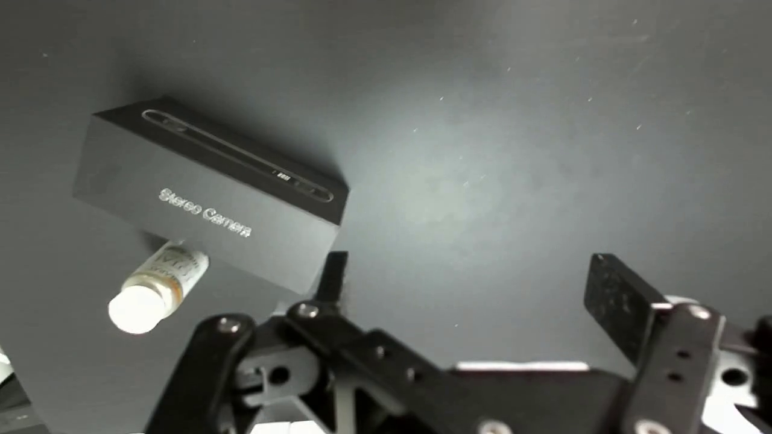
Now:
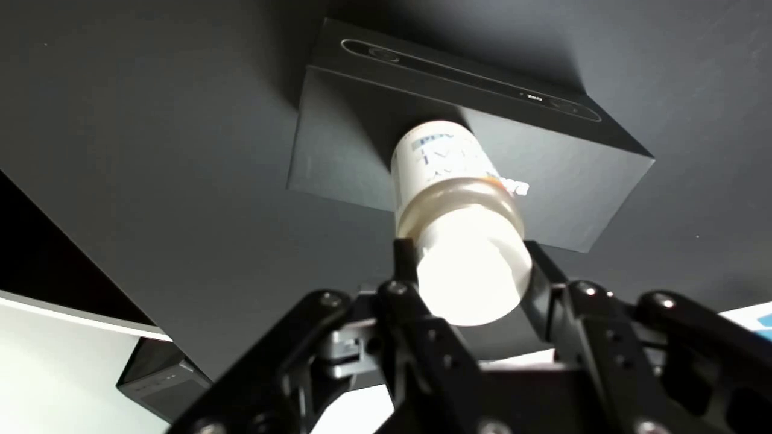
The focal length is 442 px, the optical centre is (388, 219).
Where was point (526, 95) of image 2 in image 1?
[277, 173]
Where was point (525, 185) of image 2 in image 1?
[248, 229]
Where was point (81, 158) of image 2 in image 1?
out of view
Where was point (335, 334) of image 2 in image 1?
on the gripper
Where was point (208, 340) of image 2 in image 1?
[30, 350]
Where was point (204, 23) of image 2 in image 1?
[70, 83]
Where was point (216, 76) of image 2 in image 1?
[74, 121]
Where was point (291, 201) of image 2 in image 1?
[120, 229]
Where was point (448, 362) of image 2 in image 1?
on the gripper
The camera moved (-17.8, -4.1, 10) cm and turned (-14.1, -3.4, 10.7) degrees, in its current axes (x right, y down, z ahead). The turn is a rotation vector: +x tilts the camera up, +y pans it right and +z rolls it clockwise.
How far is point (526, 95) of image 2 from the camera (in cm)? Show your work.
In image 1: (277, 173)
Lens distortion: small
Corrected for the turn = (277, 173) rotated by (14.1, 3.4, -10.7) degrees = (282, 80)
Parallax in x = 282 − 526 = -244 px
Pixels from centre = 282 − 388 = -106 px
Depth = (focal length × move right − pixels from centre × move ahead) / parallax = (442 × (-17.8) − (-106) × 10) / (-244) = (-7867.6 − (-1060)) / (-244) = -6807.6 / (-244) = 27.9 cm
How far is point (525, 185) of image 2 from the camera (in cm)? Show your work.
In image 1: (248, 229)
Lens distortion: small
Corrected for the turn = (248, 229) rotated by (14.1, 3.4, -10.7) degrees = (268, 144)
Parallax in x = 268 − 525 = -257 px
Pixels from centre = 268 − 388 = -120 px
Depth = (focal length × move right − pixels from centre × move ahead) / parallax = (442 × (-17.8) − (-120) × 10) / (-257) = (-7867.6 − (-1200)) / (-257) = -6667.6 / (-257) = 25.9 cm
